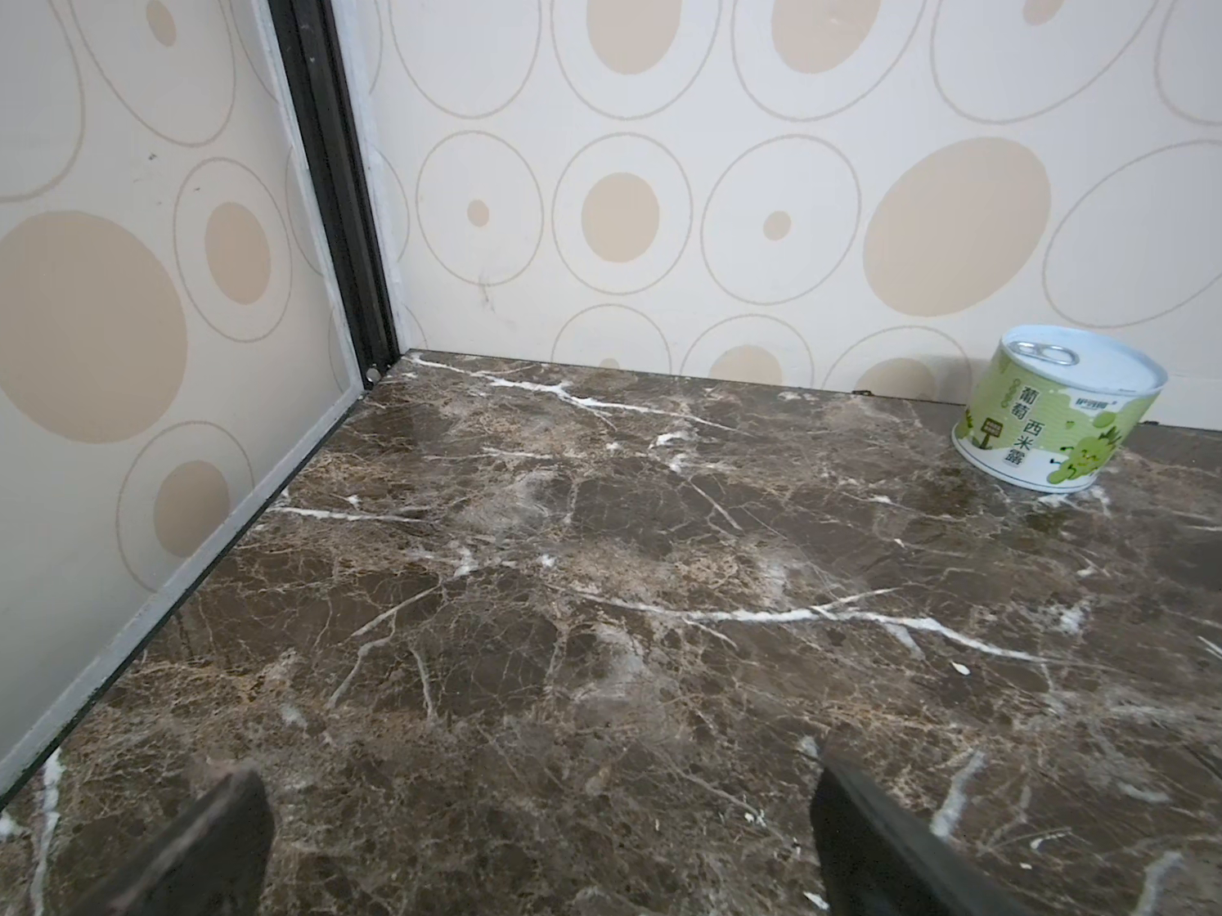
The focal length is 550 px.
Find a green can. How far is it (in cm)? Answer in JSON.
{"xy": [1064, 393], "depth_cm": 29.1}
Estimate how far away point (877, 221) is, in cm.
37.7
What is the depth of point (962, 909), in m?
0.064
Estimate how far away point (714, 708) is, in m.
0.226
